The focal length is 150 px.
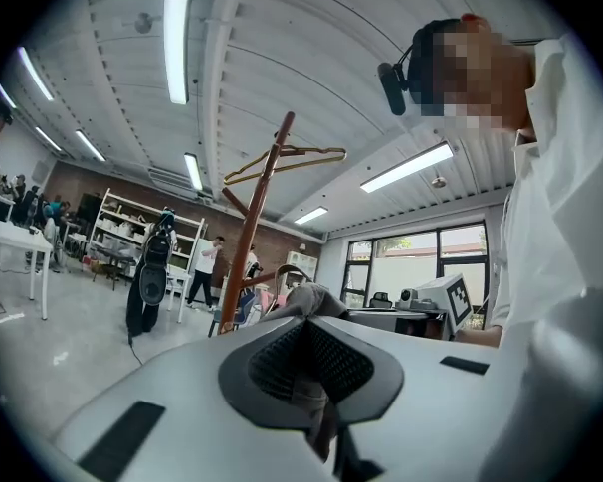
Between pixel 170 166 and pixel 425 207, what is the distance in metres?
5.60

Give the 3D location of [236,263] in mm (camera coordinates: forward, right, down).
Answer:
(328, -150, 53)

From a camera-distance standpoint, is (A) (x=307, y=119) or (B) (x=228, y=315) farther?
(A) (x=307, y=119)

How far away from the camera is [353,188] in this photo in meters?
2.56

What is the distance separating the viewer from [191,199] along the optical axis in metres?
3.62

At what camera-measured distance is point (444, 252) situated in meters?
2.21

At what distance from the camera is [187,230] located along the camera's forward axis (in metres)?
3.48

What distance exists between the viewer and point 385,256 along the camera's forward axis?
3404 mm

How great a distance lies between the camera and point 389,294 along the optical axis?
299.7 centimetres

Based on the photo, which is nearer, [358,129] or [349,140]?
[358,129]

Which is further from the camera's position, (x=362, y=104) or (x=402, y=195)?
(x=402, y=195)

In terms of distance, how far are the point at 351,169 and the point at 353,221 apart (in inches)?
82.79

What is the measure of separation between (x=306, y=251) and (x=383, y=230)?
248.2 cm

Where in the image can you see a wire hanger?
(284,161)

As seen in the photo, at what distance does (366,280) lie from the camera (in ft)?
12.02

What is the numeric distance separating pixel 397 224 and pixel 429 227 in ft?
2.20

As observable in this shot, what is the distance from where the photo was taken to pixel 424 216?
7.913 ft

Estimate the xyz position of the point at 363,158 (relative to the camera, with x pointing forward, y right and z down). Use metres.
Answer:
(1.684, 0.789, -1.054)
